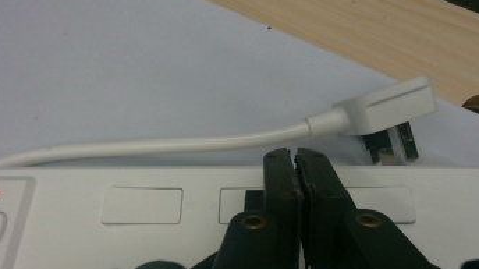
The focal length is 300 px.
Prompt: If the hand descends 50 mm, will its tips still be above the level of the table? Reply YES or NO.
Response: NO

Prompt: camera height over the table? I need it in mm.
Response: 139 mm

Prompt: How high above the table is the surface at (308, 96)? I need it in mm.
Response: 0 mm

